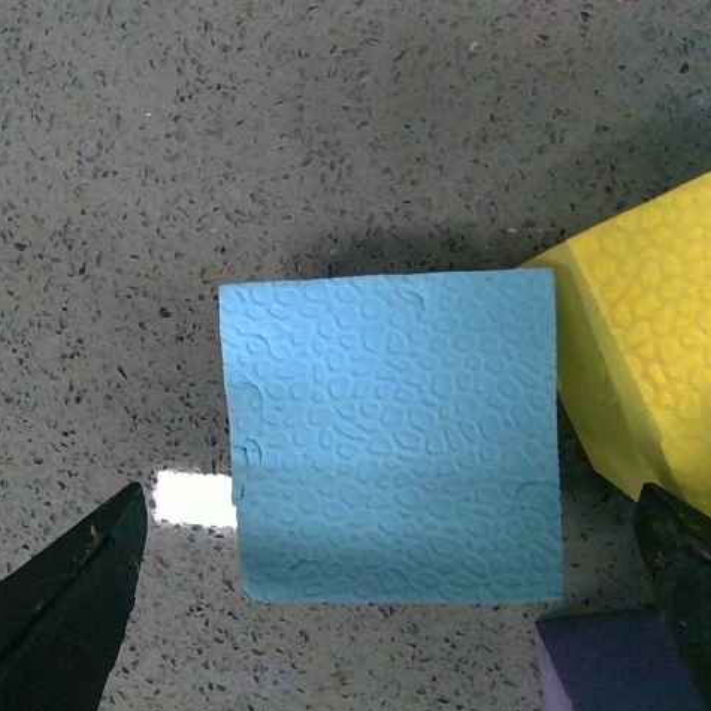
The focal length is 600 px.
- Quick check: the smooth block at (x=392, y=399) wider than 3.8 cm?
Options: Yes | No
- Yes
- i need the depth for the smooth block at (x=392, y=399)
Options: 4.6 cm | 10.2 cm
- 10.2 cm
